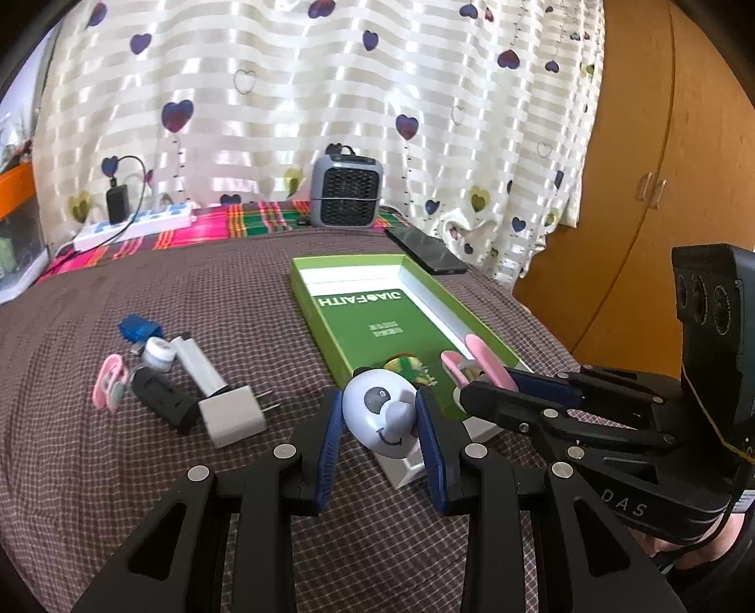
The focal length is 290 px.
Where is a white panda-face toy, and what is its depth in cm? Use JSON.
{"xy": [382, 419], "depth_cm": 11.4}
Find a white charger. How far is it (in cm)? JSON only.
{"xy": [233, 415], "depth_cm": 16.5}
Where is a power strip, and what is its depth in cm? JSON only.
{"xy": [134, 226], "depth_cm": 35.2}
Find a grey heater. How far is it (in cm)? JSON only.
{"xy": [347, 191], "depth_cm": 42.9}
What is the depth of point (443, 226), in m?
0.78
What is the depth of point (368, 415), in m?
0.11
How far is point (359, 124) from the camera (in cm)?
51.0
